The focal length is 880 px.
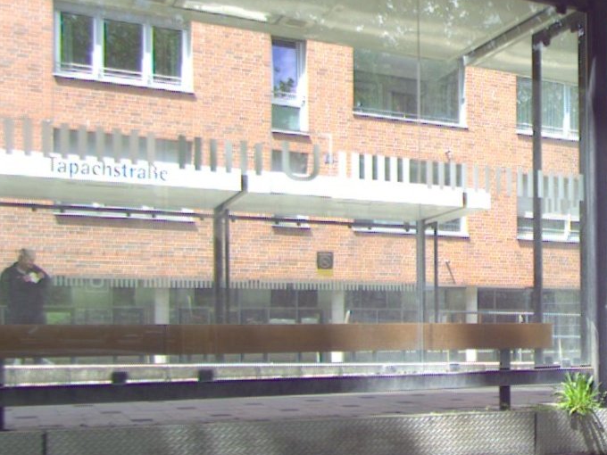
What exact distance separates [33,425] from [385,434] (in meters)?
1.56

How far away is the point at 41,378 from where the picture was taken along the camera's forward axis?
409 cm

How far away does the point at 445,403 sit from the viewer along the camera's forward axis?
4.91 meters

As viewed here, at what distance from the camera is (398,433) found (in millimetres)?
4375

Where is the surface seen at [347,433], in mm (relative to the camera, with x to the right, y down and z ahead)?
(214, 959, 4272)

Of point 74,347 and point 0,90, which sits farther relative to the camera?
point 0,90

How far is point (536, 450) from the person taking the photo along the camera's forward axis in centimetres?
461

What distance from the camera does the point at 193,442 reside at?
410 centimetres

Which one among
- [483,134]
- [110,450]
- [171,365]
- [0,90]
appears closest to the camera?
[110,450]

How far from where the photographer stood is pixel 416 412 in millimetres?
4410

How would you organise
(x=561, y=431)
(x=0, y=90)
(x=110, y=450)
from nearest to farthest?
(x=110, y=450), (x=561, y=431), (x=0, y=90)

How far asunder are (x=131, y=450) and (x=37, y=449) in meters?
0.36

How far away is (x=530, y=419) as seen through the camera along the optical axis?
4.63 meters

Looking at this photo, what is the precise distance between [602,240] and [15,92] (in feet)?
55.3

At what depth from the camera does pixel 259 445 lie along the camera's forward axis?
4.15 metres

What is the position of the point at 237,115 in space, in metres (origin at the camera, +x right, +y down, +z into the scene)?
(-1.36, -2.40, 21.23)

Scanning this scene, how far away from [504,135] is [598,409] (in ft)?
63.5

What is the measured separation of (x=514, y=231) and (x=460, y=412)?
19.4 meters

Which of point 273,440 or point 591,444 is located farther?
point 591,444

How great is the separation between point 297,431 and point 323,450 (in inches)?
6.3

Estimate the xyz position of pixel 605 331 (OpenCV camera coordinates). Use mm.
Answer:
(1761, 574, 4917)

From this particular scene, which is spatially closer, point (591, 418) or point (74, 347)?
point (74, 347)

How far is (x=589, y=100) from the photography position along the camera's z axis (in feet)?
16.4
